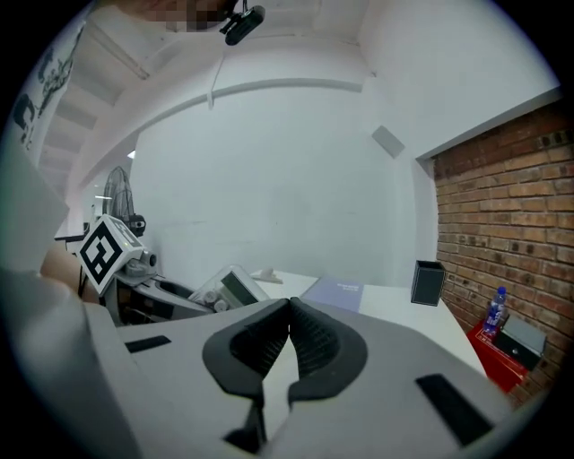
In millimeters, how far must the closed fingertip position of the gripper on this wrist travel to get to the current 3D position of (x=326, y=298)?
386

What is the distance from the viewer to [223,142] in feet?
2.910

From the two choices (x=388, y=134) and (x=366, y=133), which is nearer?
(x=388, y=134)

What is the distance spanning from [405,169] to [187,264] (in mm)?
1776

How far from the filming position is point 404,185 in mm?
753

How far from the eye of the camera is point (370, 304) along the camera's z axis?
14.62 inches

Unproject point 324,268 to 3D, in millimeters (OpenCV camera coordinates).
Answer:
(243, 274, 875)

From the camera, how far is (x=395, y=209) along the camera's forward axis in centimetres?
84.3

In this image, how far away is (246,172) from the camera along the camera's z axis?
2.900ft

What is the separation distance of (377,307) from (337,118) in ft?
3.966

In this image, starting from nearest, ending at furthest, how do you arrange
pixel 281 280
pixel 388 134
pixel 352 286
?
pixel 352 286 < pixel 281 280 < pixel 388 134

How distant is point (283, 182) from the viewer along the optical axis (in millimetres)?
875

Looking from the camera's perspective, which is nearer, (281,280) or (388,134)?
(281,280)

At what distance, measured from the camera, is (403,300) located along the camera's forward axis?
0.348 m

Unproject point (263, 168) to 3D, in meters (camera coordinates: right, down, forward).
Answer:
(-0.171, -0.411, 0.878)

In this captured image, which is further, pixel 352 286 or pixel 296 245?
pixel 296 245

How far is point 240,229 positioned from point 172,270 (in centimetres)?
76.2

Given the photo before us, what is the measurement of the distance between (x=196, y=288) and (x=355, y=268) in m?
1.223

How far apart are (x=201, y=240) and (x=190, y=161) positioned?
0.654 metres

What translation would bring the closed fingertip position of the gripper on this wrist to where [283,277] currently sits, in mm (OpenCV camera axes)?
(-14, 188, 528)

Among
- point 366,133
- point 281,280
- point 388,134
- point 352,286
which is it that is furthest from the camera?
point 366,133

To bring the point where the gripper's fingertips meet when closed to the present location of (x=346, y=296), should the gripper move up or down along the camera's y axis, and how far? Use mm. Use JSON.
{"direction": "down", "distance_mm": 185}

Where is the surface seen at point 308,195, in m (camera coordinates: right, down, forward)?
(0.137, -0.210, 0.869)

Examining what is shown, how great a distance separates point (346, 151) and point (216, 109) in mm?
1160

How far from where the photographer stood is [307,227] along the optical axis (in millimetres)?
874

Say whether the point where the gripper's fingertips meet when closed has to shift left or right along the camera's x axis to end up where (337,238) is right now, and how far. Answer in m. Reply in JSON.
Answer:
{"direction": "right", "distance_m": 0.336}

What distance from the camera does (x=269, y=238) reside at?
0.886 meters
